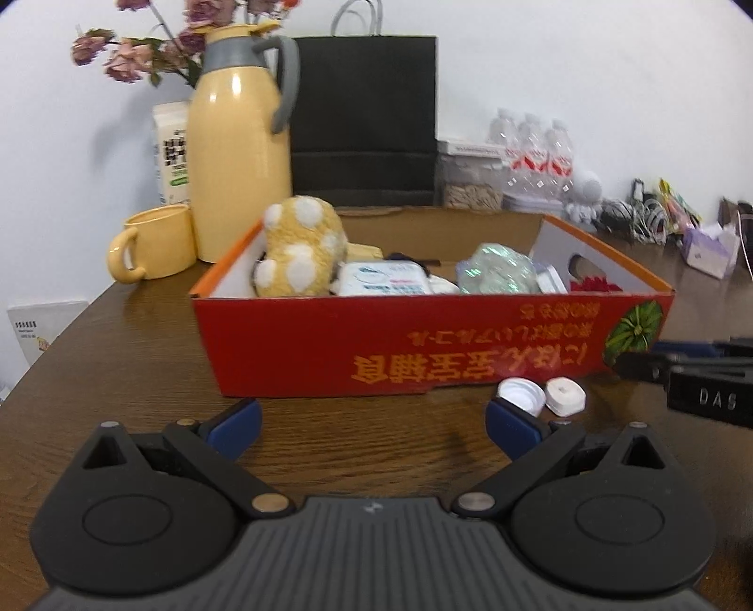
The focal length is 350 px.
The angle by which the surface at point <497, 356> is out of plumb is 4°.
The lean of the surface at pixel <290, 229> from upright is 30°.
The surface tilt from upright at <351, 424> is 90°.
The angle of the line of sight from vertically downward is 63°.
